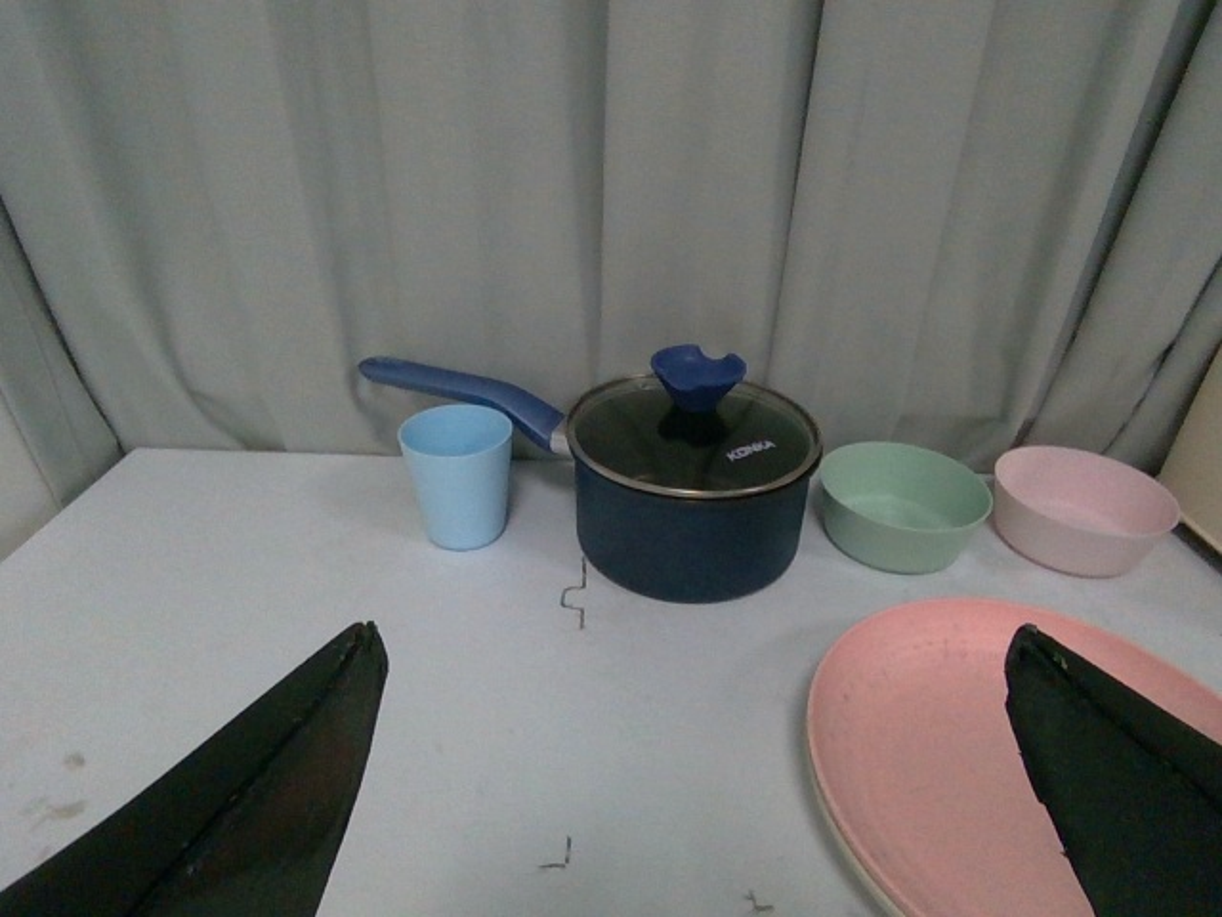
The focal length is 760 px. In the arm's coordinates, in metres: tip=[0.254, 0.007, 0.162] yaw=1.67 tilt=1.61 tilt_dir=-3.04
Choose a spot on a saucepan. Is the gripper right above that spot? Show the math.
Saucepan: at (676, 430)
Where the gripper would land: below the image
Error right in the image ≈ 0.040 m
Error up in the image ≈ 0.380 m
Image right, in the arm's axes = (cos(yaw), sin(yaw)) = (cos(1.67), sin(1.67)) = (-0.099, 0.995)
Image up, in the arm's axes = (-sin(yaw), cos(yaw)) = (-0.995, -0.099)
Move = error right · image right + error up · image up = 0.040 · (-0.099, 0.995) + 0.380 · (-0.995, -0.099) = (-0.382, 0.002) m
Goal = tip + move = (0.254, 0.007) + (-0.382, 0.002) = (-0.128, 0.009) m
Length of the move = √((-0.382)² + 0.002²) = 0.382 m
Lined up (within 0.02 m)? 0.382 ≥ 0.02, so no
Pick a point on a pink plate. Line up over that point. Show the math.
Pink plate: at (936, 812)
Where the gripper would land: below the image
Error right in the image ≈ 0.155 m
Error up in the image ≈ 0.162 m
Image right, in the arm's axes = (cos(yaw), sin(yaw)) = (cos(1.67), sin(1.67)) = (-0.099, 0.995)
Image up, in the arm's axes = (-sin(yaw), cos(yaw)) = (-0.995, -0.099)
Move = error right · image right + error up · image up = 0.155 · (-0.099, 0.995) + 0.162 · (-0.995, -0.099) = (-0.177, 0.138) m
Goal = tip + move = (0.254, 0.007) + (-0.177, 0.138) = (0.077, 0.145) m
Length of the move = √((-0.177)² + 0.138²) = 0.224 m
Lined up before the move (within 0.02 m)? 0.224 ≥ 0.02, so no
